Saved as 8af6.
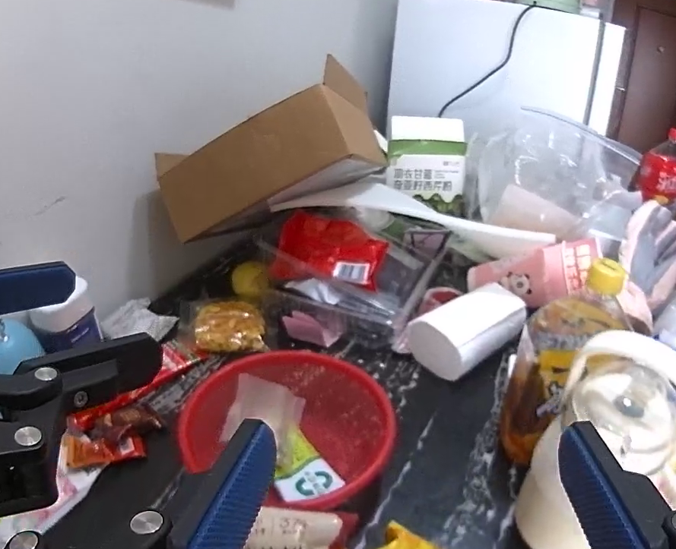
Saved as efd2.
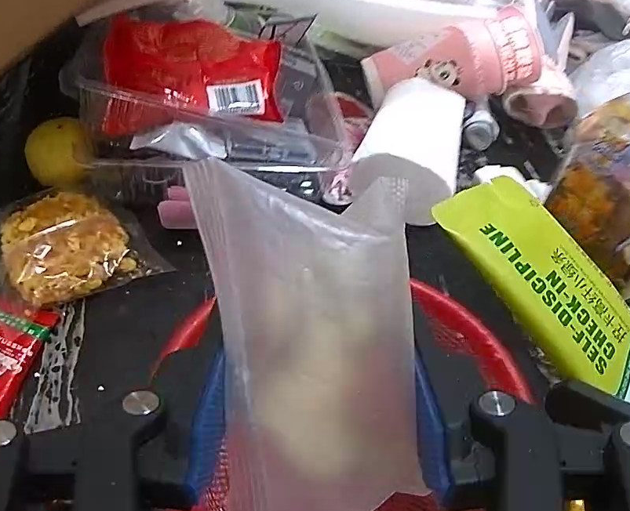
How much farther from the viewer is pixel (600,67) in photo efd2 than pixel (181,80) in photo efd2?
5.3 in
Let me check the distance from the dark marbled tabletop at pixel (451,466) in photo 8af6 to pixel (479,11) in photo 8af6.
35.5 in
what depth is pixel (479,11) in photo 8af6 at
33.9 in
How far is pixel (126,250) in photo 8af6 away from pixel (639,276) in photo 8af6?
26.9 in
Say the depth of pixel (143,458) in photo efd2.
2.8 in
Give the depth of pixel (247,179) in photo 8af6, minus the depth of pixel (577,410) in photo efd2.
15.0 in
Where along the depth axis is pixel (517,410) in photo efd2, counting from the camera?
3.1 in
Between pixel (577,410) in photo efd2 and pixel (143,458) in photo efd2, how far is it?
4.6 in
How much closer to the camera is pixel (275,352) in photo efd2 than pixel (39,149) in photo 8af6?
12.6 in
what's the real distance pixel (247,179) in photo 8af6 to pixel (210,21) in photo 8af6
11.4 in
